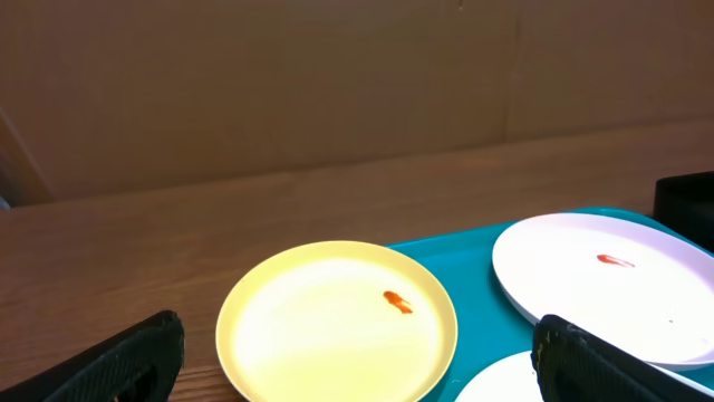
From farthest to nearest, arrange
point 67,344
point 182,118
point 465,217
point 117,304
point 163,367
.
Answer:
point 182,118, point 465,217, point 117,304, point 67,344, point 163,367

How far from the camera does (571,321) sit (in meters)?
0.288

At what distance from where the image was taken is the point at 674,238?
33.6 cm

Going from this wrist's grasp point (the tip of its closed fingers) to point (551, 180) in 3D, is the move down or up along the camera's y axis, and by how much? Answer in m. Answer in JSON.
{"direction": "up", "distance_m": 0.064}

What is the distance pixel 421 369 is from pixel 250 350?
13.1 centimetres

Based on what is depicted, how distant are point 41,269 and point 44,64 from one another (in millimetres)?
282

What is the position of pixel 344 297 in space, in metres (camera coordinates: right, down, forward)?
(-0.013, 0.087, 0.330)

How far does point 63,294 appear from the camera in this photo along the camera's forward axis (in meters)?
0.386

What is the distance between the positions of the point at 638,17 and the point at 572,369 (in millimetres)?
699

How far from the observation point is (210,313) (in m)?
0.341

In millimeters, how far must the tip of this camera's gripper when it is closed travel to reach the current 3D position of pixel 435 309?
224

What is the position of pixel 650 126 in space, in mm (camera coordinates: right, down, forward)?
(512, -132, 627)

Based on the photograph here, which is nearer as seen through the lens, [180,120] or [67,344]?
[67,344]

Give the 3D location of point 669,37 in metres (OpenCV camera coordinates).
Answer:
(0.506, -0.267, 0.582)

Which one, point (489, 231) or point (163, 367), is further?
point (489, 231)

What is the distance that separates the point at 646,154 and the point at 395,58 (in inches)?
15.84

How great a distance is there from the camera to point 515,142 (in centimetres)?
62.3

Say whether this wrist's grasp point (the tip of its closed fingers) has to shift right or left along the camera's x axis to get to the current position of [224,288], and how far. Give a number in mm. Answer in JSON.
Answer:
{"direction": "left", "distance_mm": 136}

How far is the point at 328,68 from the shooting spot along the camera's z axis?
539 mm

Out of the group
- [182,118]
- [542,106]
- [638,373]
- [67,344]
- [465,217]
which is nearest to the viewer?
[638,373]

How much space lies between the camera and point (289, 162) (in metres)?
0.607

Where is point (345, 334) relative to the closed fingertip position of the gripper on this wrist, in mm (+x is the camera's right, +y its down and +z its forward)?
(-10, 74, 201)

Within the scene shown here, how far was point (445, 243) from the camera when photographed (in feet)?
1.273

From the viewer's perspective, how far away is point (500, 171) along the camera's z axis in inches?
20.99

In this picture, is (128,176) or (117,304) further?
(128,176)

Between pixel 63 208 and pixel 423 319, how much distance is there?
0.596 m

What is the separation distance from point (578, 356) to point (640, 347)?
0.837ft
